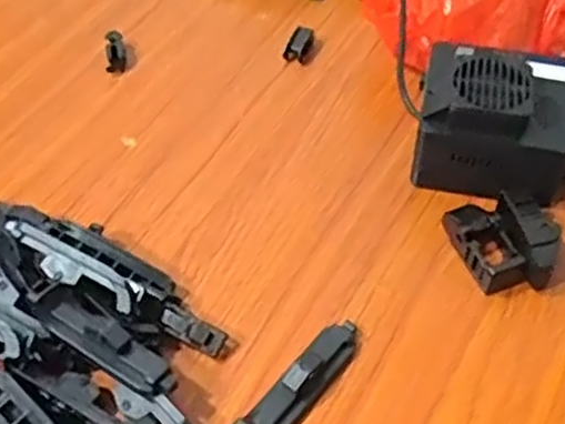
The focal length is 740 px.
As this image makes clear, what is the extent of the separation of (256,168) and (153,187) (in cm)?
5.7

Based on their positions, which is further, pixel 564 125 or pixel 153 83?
pixel 153 83

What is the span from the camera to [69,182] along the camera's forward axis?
1.341 feet

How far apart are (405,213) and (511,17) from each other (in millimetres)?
132

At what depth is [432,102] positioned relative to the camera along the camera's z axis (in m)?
0.370

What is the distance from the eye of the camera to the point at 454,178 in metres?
0.382

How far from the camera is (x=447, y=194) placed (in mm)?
390

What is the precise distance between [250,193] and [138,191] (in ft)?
0.199

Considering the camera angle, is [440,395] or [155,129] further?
[155,129]

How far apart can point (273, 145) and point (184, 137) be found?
0.168 ft

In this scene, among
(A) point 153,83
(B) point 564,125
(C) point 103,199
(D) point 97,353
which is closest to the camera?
(D) point 97,353

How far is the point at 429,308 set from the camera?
354 millimetres

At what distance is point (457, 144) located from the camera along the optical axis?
36.6 cm

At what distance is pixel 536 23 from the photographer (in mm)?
414

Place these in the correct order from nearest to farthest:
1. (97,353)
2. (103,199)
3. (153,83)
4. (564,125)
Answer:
(97,353) < (564,125) < (103,199) < (153,83)

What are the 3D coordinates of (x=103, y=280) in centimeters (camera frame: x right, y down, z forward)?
(-7.9, 3.0, 33.3)

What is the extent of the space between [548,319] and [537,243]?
36 mm

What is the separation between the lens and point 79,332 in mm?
320

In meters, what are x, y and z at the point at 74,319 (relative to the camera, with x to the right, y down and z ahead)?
(-0.090, 0.046, 0.326)

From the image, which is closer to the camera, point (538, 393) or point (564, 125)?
point (538, 393)

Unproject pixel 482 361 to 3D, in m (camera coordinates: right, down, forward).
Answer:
(0.091, 0.068, 0.336)

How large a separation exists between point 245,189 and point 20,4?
23.0cm

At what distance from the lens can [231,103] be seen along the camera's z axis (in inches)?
17.47
